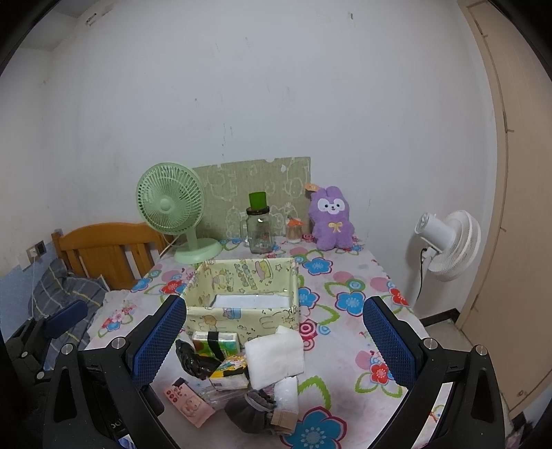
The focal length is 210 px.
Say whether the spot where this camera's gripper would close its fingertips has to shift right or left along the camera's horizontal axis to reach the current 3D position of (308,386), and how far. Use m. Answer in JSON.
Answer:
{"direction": "right", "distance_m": 0.050}

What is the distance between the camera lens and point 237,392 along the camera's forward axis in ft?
0.74

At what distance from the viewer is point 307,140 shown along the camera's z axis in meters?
0.68

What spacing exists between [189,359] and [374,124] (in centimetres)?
86.3

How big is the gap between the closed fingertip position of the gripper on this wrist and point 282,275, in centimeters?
31.0

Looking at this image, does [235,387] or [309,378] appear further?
[309,378]

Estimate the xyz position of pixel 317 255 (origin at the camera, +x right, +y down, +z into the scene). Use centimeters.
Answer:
(13.1, 5.7, 62.9)

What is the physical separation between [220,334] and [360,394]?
0.23 metres

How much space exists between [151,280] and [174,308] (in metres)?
0.57

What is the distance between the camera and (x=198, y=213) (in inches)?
22.66

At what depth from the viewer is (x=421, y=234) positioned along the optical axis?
644 mm

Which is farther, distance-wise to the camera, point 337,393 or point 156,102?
point 156,102

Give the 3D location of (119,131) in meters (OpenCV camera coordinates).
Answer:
(-0.649, -0.441, 0.630)

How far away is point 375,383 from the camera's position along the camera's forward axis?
0.24m

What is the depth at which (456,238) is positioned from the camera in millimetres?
566

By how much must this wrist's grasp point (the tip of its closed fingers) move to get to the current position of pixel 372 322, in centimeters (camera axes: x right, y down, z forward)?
(5.0, 0.8, -3.4)

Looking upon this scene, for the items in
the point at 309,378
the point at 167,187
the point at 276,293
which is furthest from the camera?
the point at 167,187

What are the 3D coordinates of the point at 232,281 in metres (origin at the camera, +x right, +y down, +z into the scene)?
(-0.091, 0.096, 0.447)

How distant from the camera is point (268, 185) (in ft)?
2.43

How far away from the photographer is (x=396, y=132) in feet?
2.11

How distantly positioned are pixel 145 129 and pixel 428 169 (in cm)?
116.1

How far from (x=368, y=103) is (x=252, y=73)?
16.80 inches

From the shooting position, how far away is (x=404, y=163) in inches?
27.08

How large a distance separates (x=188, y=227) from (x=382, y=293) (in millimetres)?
550

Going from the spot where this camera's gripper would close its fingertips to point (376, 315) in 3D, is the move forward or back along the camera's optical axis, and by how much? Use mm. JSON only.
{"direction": "back", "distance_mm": 37}

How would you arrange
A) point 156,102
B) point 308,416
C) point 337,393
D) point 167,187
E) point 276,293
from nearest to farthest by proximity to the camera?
point 308,416 → point 337,393 → point 276,293 → point 167,187 → point 156,102

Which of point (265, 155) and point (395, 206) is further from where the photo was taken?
point (395, 206)
